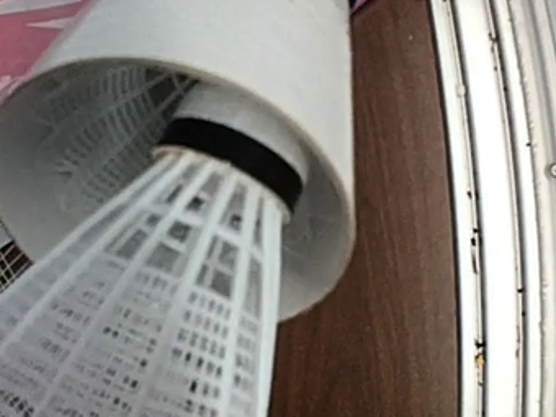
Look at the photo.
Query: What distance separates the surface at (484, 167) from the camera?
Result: about 14.0 inches
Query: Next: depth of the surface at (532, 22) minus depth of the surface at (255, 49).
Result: about 10.9 inches
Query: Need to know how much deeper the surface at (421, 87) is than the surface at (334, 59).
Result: about 10.8 inches
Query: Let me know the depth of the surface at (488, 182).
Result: about 14.0 inches
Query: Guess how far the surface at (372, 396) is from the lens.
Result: about 14.4 inches
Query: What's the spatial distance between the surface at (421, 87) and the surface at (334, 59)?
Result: about 11.6 inches
